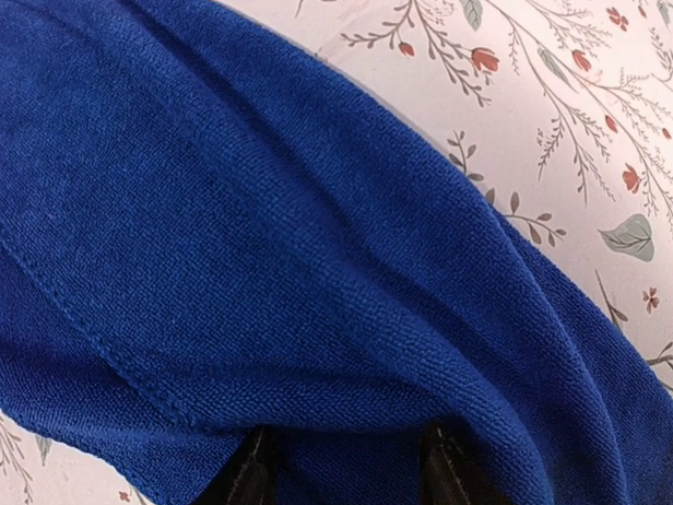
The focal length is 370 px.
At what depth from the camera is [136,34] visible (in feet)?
0.321

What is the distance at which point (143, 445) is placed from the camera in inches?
3.45

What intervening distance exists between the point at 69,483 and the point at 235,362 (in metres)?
0.081

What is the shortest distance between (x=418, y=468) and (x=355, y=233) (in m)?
0.070

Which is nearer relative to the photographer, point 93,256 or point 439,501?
point 439,501

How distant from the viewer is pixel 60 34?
10.0 cm

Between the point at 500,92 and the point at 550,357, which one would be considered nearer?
the point at 550,357

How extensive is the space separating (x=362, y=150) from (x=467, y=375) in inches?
2.66

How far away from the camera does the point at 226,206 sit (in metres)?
0.098

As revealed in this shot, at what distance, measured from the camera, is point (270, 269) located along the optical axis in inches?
3.84

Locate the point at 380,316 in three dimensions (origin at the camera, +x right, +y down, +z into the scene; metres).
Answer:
(0.011, 0.016, 0.094)

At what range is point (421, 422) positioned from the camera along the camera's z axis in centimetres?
9.3

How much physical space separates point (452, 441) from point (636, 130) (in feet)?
0.491

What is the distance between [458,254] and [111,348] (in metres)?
0.101

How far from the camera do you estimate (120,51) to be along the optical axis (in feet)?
0.324

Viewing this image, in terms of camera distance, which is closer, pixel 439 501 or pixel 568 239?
pixel 439 501

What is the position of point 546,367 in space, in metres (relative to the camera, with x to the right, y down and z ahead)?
(0.062, 0.034, 0.095)

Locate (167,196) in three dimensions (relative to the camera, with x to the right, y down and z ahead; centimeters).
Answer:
(-4.8, -1.6, 9.8)

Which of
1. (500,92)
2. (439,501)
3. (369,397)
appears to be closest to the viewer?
(439,501)

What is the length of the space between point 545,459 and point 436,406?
48mm

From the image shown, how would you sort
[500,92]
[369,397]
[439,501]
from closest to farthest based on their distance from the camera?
[439,501], [369,397], [500,92]

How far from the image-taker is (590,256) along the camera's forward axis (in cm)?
11.1

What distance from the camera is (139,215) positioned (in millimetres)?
96
